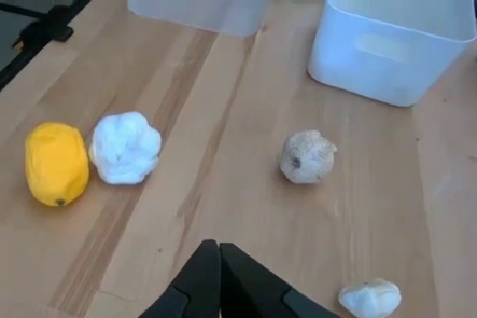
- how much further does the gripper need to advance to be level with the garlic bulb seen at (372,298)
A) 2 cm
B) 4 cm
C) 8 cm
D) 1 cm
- C) 8 cm
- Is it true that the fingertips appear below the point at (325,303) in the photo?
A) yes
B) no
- B) no
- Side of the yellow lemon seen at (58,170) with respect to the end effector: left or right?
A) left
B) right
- A) left
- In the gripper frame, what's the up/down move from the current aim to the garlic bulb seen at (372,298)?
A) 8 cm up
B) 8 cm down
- B) 8 cm down
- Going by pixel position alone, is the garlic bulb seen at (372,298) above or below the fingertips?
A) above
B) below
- B) below
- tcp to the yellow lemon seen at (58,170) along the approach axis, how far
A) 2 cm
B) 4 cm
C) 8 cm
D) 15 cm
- D) 15 cm
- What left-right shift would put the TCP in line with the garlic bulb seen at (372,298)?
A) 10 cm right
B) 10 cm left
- A) 10 cm right
